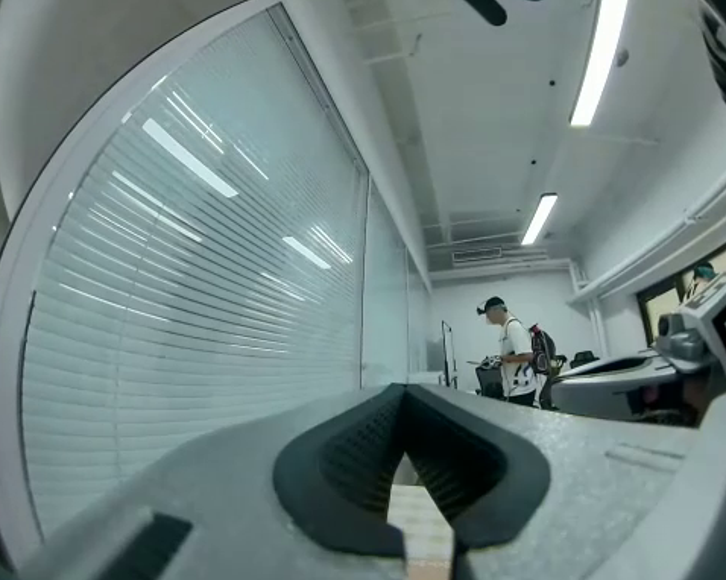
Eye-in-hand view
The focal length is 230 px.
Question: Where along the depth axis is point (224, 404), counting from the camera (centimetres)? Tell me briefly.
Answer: Looks like 44.6 centimeters.

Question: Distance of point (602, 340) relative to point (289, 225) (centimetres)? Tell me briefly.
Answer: Roughly 488.4 centimeters in a straight line.

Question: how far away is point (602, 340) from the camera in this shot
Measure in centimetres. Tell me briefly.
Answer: Close to 266.9 centimeters.

